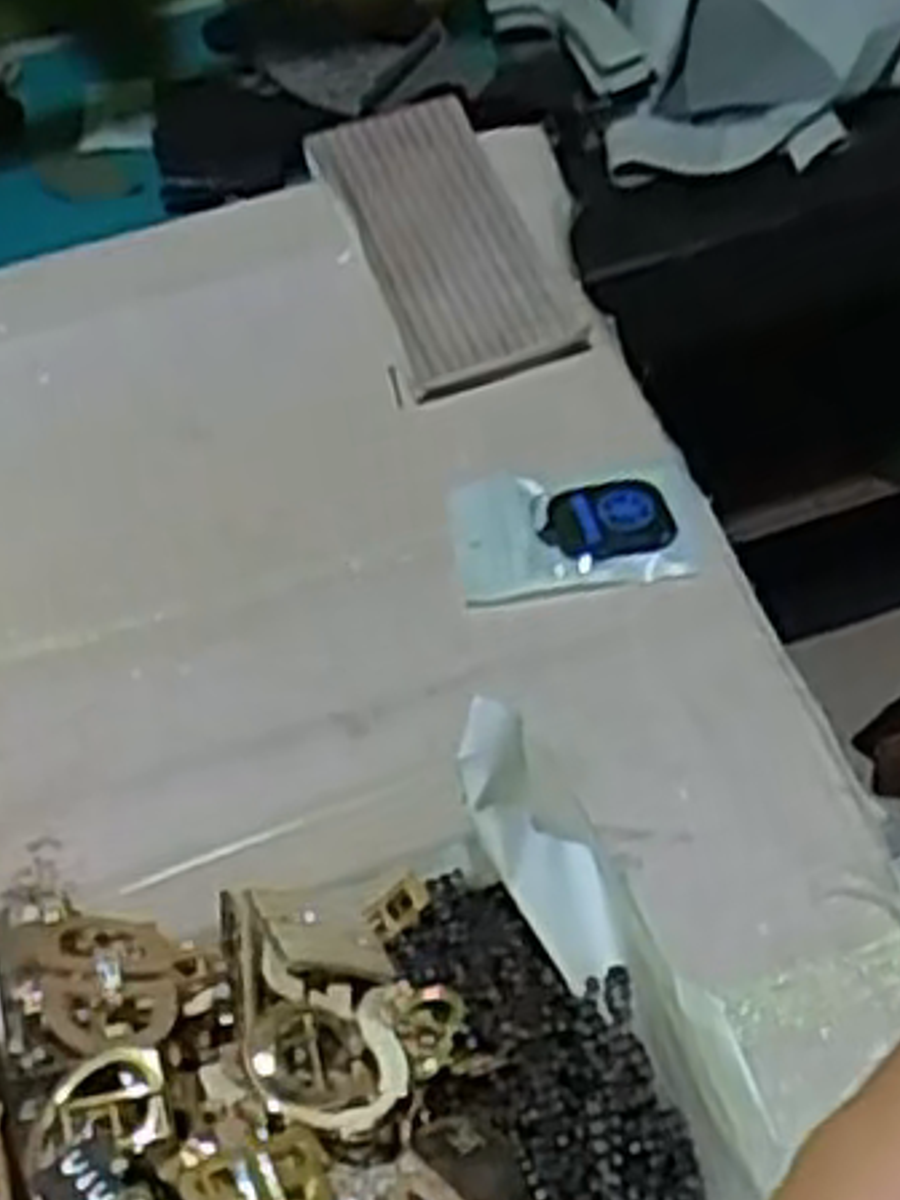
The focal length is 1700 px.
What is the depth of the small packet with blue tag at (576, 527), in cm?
70.0
